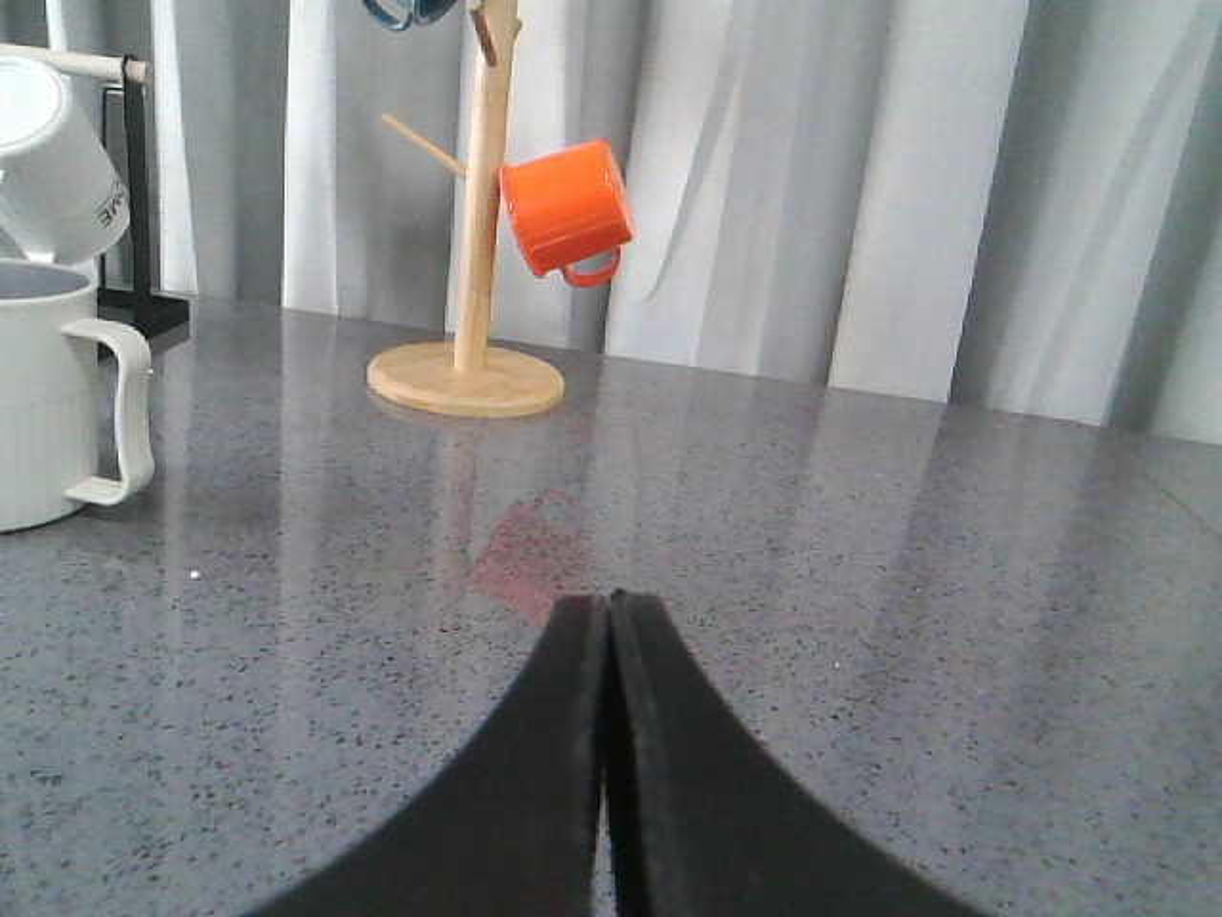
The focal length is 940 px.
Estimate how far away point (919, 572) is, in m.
0.46
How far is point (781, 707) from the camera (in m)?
0.34
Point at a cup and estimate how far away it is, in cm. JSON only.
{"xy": [52, 335], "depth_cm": 37.1}
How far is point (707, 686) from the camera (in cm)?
9.0
